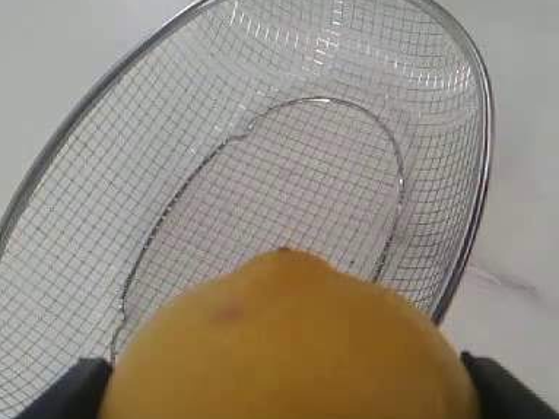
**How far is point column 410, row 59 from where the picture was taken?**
38.5 cm

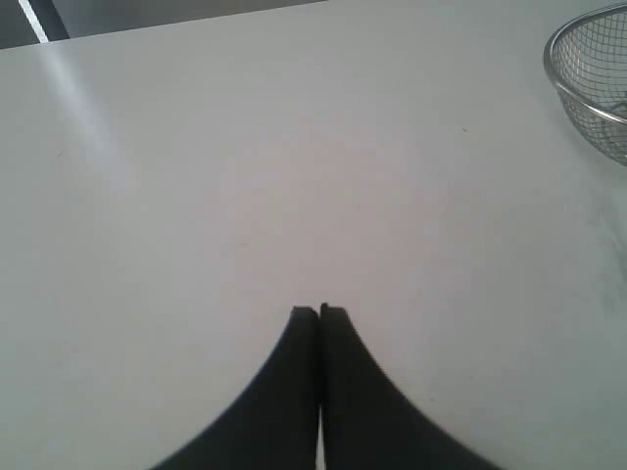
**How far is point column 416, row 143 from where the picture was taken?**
39.0 cm

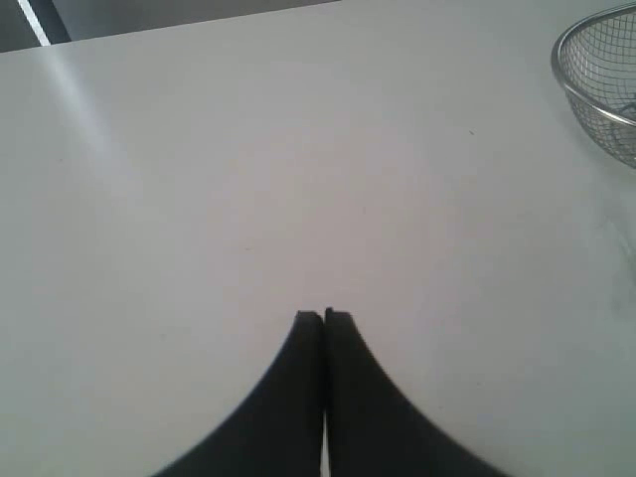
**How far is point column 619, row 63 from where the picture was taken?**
39.4 cm

